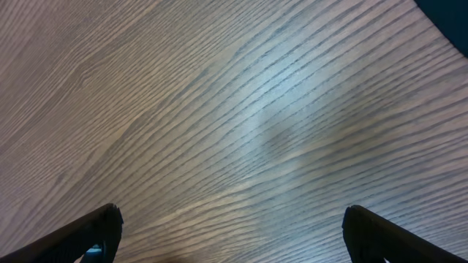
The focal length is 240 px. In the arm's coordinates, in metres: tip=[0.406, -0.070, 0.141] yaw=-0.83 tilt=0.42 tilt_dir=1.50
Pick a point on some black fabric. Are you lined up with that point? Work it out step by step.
Black fabric: pixel (446, 12)
Going straight down, the gripper lands at: (276, 146)
Offset right in the image ~ 0.125 m
Offset up in the image ~ 0.115 m
Image right, in the arm's axes = (cos(yaw), sin(yaw)) = (cos(-0.83), sin(-0.83)) = (0.675, -0.738)
Image up, in the arm's axes = (-sin(yaw), cos(yaw)) = (0.738, 0.675)
Move = offset right * image right + offset up * image up = 0.125 * (0.675, -0.738) + 0.115 * (0.738, 0.675) = (0.169, -0.015) m
Goal = tip + move = (0.406, -0.070) + (0.169, -0.015) = (0.575, -0.085) m
Length of the move = sqrt(0.169**2 + (-0.015)**2) = 0.170 m
Lined up (within 0.02 m)? 0.170 >= 0.02, so no
